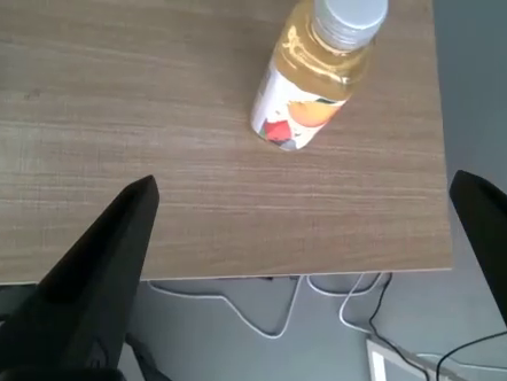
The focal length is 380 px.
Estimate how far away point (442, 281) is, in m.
1.318
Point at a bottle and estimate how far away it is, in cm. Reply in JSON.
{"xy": [324, 47], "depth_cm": 22.4}
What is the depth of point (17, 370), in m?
0.060
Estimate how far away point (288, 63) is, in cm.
24.1
